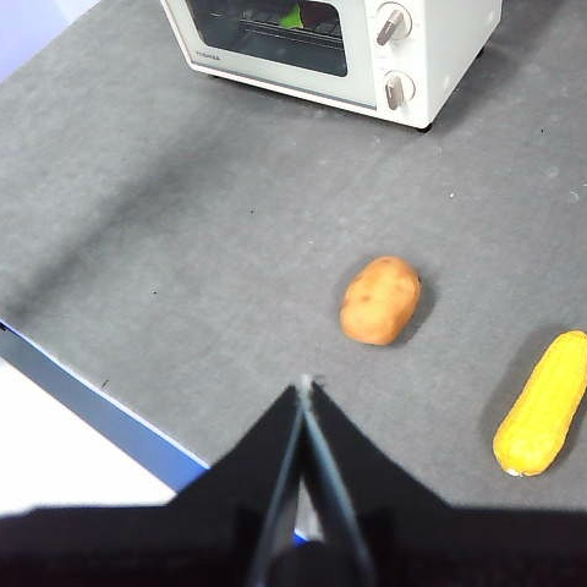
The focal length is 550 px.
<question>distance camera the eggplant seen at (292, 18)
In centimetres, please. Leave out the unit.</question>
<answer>60.0</answer>
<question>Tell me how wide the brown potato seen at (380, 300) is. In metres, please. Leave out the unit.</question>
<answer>0.064</answer>
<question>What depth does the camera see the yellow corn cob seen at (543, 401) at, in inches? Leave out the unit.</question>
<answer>16.5</answer>
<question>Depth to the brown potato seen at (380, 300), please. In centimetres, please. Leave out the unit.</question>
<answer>48.0</answer>
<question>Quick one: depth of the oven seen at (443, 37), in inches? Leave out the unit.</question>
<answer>22.3</answer>
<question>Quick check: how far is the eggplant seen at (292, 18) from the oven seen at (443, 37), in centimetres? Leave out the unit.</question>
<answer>16.2</answer>
